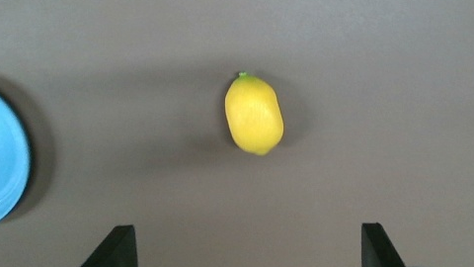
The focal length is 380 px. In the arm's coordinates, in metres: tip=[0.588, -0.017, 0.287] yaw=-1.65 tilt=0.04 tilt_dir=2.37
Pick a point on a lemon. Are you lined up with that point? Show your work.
Lemon: at (251, 107)
Going straight down, the gripper lands at: (268, 112)
Error right in the image ≈ -0.018 m
Error up in the image ≈ 0.006 m
Image right, in the arm's axes = (cos(yaw), sin(yaw)) = (cos(-1.65), sin(-1.65)) = (-0.079, -0.997)
Image up, in the arm's axes = (-sin(yaw), cos(yaw)) = (0.997, -0.079)
Move = error right × image right + error up × image up = -0.018 × (-0.079, -0.997) + 0.006 × (0.997, -0.079) = (0.007, 0.017) m
Goal = tip + move = (0.588, -0.017) + (0.007, 0.017) = (0.595, 0.000) m
Distance to move = √(0.007² + 0.017²) = 0.018 m
Lined up (within 0.02 m)? 0.018 < 0.02, so yes
